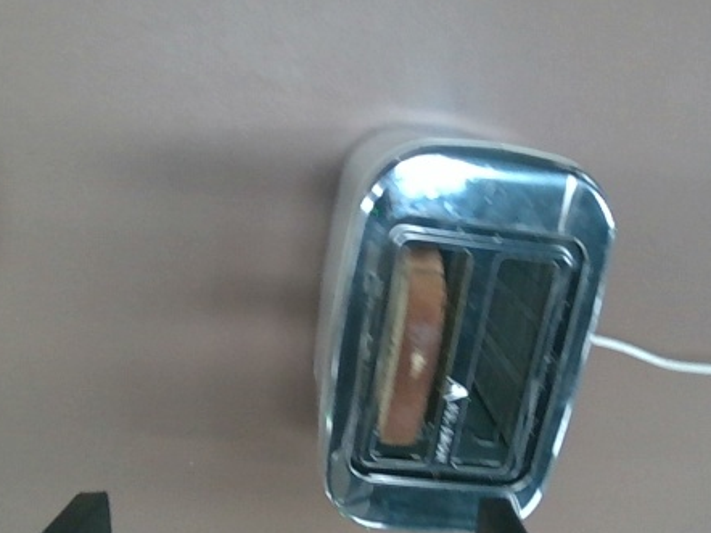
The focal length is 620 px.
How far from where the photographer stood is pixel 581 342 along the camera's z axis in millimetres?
378

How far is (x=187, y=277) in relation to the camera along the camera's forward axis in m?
0.54

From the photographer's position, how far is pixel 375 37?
0.50 metres

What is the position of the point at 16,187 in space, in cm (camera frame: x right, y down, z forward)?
(-27.9, -6.5, 50.5)

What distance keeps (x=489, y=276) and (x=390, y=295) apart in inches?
2.35

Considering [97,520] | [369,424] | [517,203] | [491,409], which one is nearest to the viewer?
[97,520]

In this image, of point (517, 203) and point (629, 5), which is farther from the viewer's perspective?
point (629, 5)

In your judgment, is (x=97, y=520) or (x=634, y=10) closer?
(x=97, y=520)

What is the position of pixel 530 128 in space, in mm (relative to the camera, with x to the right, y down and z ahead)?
(146, -116, 527)

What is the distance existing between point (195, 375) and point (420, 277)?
305 millimetres

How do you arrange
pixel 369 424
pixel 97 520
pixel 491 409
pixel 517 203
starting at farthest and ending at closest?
pixel 491 409, pixel 369 424, pixel 517 203, pixel 97 520

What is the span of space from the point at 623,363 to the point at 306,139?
1.183 feet

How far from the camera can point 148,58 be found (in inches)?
19.26

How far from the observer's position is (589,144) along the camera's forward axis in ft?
1.75

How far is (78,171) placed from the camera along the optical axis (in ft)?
1.66

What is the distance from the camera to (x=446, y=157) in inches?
13.68

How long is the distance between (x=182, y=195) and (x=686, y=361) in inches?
19.23

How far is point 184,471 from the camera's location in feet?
1.91

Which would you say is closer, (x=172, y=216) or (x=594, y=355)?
(x=172, y=216)

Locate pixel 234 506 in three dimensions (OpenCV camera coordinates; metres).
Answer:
(-0.118, 0.233, 0.596)

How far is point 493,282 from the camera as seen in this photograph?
1.203 ft

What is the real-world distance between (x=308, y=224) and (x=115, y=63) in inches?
7.82

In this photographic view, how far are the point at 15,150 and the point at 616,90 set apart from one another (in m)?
0.50
